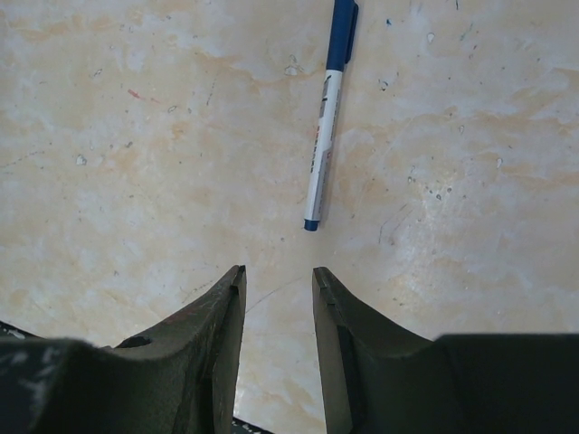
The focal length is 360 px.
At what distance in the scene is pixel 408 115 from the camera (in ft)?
0.71

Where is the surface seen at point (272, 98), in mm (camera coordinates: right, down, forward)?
(-11, -78, 228)

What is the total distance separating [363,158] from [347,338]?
16.7cm

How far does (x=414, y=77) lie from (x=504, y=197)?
9.1cm

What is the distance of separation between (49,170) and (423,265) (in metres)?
0.28

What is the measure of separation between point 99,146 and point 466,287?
27.4 centimetres

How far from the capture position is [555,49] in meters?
0.19

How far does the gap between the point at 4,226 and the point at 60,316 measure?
8.7 cm

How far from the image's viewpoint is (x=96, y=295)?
28.6 centimetres

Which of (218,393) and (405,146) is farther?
(405,146)

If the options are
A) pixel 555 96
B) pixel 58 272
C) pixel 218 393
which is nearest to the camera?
pixel 218 393

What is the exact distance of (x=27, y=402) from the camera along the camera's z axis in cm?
3.0

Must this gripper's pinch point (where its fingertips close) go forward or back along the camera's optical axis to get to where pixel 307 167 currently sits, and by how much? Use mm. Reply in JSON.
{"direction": "forward", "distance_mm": 84}

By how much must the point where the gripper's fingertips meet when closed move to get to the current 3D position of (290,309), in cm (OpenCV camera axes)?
(0.5, 4.5, 10.7)

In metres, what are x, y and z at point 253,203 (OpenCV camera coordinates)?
(-0.024, -0.011, 0.245)

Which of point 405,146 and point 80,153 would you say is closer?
point 405,146

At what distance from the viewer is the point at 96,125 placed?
255mm

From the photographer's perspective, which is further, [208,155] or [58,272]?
[58,272]

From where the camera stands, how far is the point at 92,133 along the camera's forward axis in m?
0.26

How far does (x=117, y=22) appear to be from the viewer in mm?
237

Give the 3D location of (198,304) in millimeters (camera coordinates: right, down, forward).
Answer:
(-26, 24, 100)

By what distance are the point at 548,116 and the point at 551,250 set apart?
0.08 meters

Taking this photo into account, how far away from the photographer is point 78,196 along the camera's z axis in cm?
27.0

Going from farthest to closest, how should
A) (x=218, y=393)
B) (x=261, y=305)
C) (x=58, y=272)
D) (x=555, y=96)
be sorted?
(x=58, y=272), (x=261, y=305), (x=555, y=96), (x=218, y=393)

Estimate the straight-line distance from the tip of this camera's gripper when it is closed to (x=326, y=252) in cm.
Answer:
9.8

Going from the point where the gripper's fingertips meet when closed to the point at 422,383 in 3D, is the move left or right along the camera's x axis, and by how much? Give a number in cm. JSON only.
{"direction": "right", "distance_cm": 1.9}

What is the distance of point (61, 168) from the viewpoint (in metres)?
0.27
